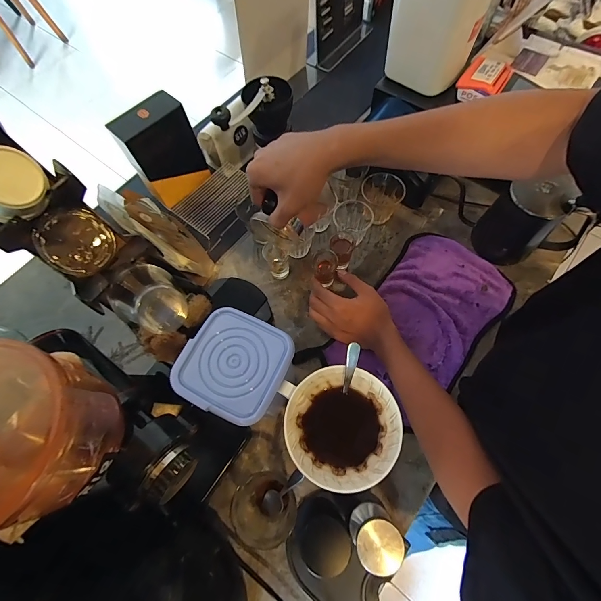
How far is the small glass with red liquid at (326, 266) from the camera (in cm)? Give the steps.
Opposite edges: (327, 249), (324, 287)
Physical span ≈ 6.5 cm
Span in pixels = √((327 - 324)² + (287 - 249)²) = 38 px
Focal length ≈ 320 px
Distance = focal length × physical span / span in pixels = 320 × 6.5 / 38 = 54.7 cm
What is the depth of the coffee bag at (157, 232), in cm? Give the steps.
Opposite edges: (98, 186), (216, 273)
Physical span ≈ 24.6 cm
Span in pixels = √((216 - 98)² + (273 - 186)²) = 147 px
Distance = focal length × physical span / span in pixels = 320 × 24.6 / 147 = 53.6 cm
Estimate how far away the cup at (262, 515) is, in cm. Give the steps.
Opposite edges: (267, 470), (267, 550)
Physical span ≈ 10.4 cm
Span in pixels = 550 - 470 = 80 px
Distance = focal length × physical span / span in pixels = 320 × 10.4 / 80 = 41.6 cm
